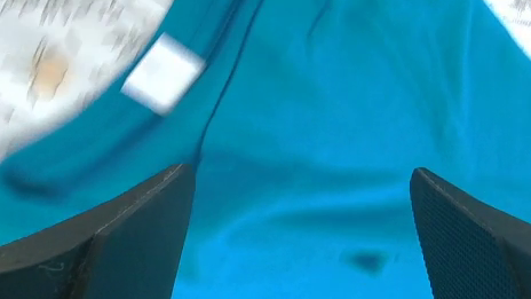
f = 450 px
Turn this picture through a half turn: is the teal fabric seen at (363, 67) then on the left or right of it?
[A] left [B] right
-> A
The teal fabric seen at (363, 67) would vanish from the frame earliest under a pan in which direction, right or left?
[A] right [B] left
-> B
